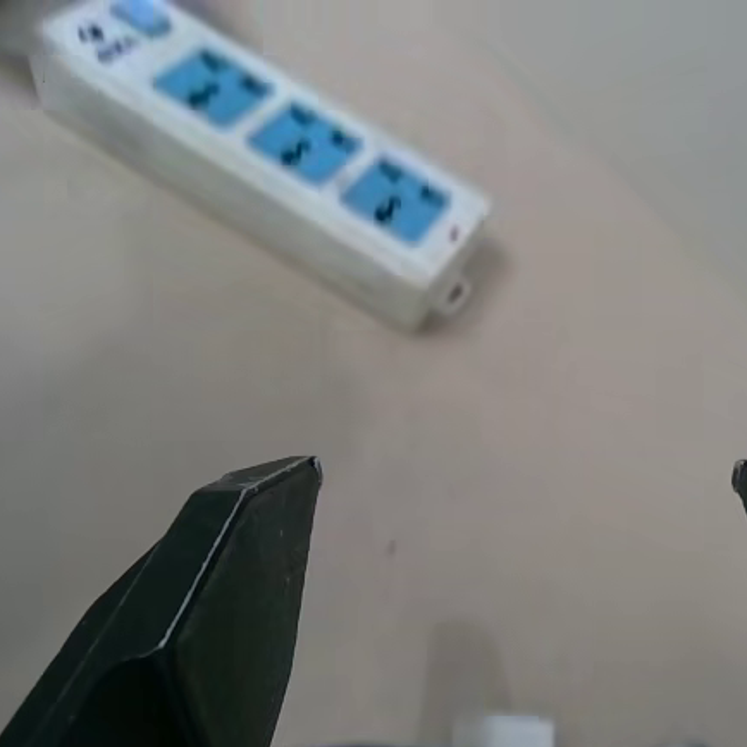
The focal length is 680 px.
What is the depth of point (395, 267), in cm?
25.9
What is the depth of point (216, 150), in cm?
25.2
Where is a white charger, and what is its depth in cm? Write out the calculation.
Location: (133, 73)
Edge pixels: (220, 215), (301, 83)
Span in the image = √((301 - 220)² + (215 - 83)²) = 155 px
Physical span ≈ 6.2 cm
Depth = focal length · physical span / span in the image = 680 · 6.2 / 155 = 27.2 cm
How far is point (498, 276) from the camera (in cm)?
31.4
